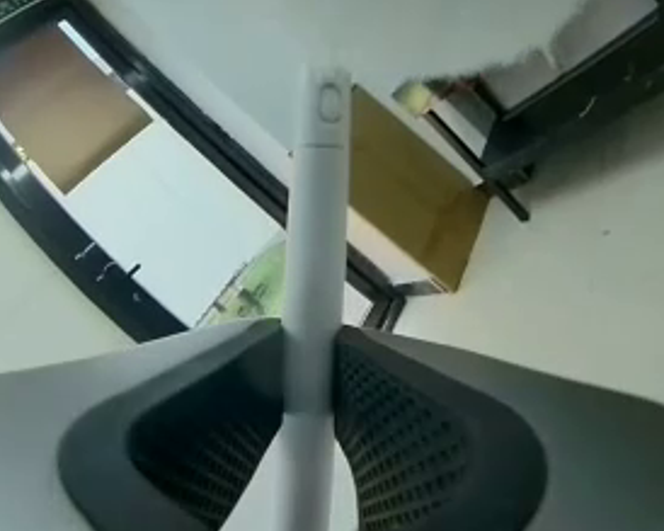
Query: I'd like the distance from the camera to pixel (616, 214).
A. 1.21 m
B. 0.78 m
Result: A. 1.21 m
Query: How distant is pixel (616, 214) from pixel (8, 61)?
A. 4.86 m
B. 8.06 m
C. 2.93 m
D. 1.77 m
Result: C. 2.93 m
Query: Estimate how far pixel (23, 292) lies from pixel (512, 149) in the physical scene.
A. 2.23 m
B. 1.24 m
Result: A. 2.23 m
